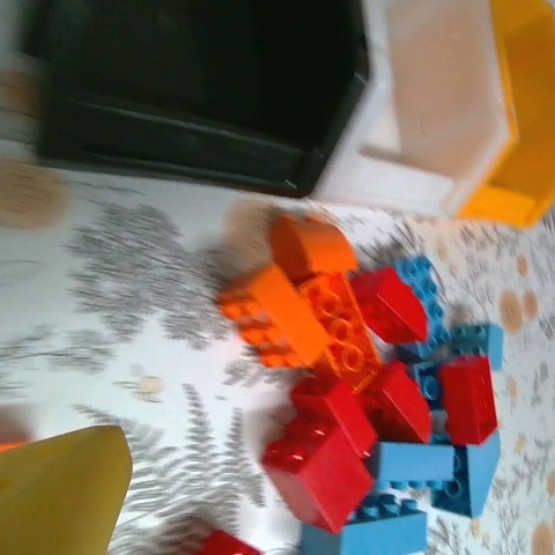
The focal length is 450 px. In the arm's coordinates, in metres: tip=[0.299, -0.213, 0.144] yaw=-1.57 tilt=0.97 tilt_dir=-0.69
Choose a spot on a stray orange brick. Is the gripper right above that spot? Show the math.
Stray orange brick: pixel (275, 323)
Going straight down, the gripper lands at: (140, 417)
Offset right in the image: about 0.043 m
Offset up in the image: about 0.039 m
Image right, in the arm's axes = (cos(yaw), sin(yaw)) = (cos(-1.57), sin(-1.57)) = (0.001, -1.000)
Image up, in the arm's axes = (-sin(yaw), cos(yaw)) = (1.000, 0.001)
Move = offset right * image right + offset up * image up = 0.043 * (0.001, -1.000) + 0.039 * (1.000, 0.001) = (0.039, -0.043) m
New position = tip + move = (0.299, -0.213) + (0.039, -0.043) = (0.338, -0.256) m
Length of the move = sqrt(0.039^2 + (-0.043)^2) = 0.058 m
Lined up (within 0.02 m)? 0.058 >= 0.02, so no
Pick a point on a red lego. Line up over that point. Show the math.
Red lego: pixel (468, 401)
Going straight down, the gripper lands at: (140, 417)
Offset right in the image: about 0.173 m
Offset up in the image: about 0.002 m
Image right, in the arm's axes = (cos(yaw), sin(yaw)) = (cos(-1.57), sin(-1.57)) = (0.001, -1.000)
Image up, in the arm's axes = (-sin(yaw), cos(yaw)) = (1.000, 0.001)
Move = offset right * image right + offset up * image up = 0.173 * (0.001, -1.000) + 0.002 * (1.000, 0.001) = (0.002, -0.173) m
New position = tip + move = (0.299, -0.213) + (0.002, -0.173) = (0.301, -0.386) m
Length of the move = sqrt(0.002^2 + (-0.173)^2) = 0.173 m
Lined up to begin with (within 0.02 m)? 0.173 >= 0.02, so no
